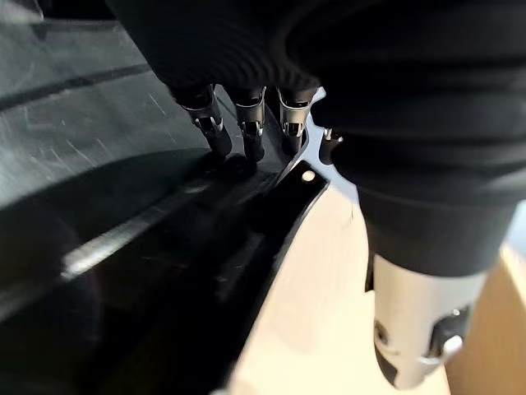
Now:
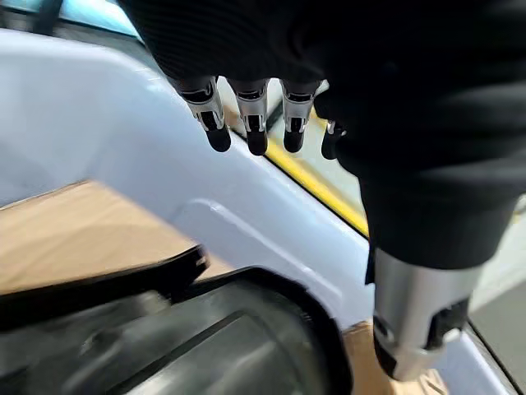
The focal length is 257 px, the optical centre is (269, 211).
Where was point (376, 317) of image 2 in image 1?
on the gripper
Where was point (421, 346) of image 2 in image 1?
on the gripper
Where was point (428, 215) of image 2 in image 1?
on the gripper
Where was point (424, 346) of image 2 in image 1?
on the gripper
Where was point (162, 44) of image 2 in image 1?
on the gripper
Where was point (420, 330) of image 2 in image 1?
on the gripper
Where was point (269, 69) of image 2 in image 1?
on the gripper
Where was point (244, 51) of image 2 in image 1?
on the gripper
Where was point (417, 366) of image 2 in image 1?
on the gripper
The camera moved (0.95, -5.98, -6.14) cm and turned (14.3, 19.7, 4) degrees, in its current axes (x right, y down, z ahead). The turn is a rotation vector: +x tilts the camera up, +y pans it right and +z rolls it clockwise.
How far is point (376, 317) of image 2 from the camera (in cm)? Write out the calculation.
In image 1: it moves with the camera, so can't triangulate
Depth by eye ≈ 7.3 cm
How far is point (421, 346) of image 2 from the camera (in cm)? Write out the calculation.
In image 1: it moves with the camera, so can't triangulate
Depth by eye ≈ 6.8 cm
